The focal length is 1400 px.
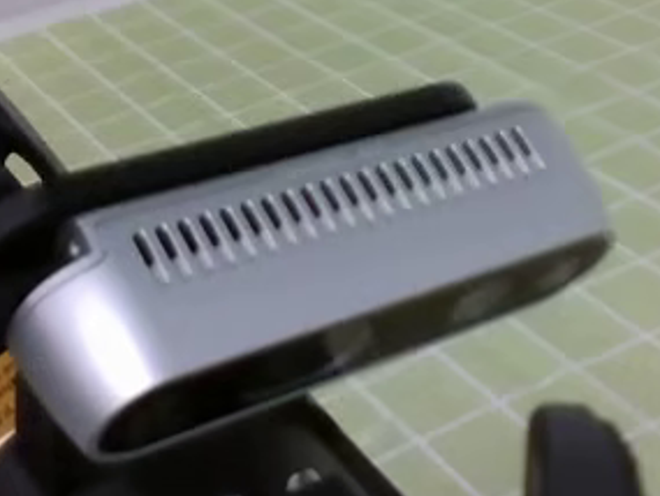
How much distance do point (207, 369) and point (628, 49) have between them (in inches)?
27.33

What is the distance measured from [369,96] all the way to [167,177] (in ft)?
2.007

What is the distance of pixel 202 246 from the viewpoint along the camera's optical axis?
8.70 inches

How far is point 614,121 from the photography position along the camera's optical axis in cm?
77.9

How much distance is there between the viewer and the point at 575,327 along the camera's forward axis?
61.2cm

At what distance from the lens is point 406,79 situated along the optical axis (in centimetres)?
85.4

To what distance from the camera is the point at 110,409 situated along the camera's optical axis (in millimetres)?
210

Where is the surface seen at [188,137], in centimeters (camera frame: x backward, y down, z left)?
(-81.1, -6.4, 8.2)

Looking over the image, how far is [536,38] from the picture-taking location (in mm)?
890

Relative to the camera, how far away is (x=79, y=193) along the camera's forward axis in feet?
0.755

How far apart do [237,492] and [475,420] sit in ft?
1.103

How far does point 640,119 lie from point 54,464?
0.588m

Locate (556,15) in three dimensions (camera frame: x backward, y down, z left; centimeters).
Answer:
(-92.2, -15.3, -14.9)

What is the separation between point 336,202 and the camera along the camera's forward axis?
23.2 cm

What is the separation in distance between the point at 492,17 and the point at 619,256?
1.021 ft

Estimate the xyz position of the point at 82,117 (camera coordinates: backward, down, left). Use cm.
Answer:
(-84.8, -7.9, 15.0)

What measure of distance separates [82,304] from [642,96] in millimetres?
636

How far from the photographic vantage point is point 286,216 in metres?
0.228
